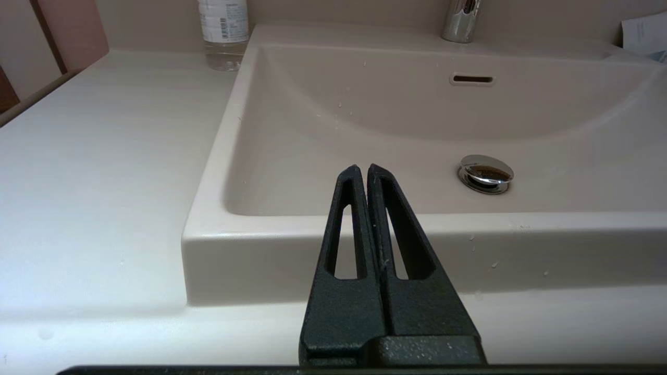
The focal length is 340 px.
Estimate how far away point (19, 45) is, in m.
0.514
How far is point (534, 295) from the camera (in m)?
0.226
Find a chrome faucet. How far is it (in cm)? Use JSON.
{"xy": [452, 30], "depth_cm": 51.5}
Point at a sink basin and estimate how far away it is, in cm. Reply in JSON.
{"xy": [350, 98], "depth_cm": 47.8}
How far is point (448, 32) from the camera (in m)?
0.521
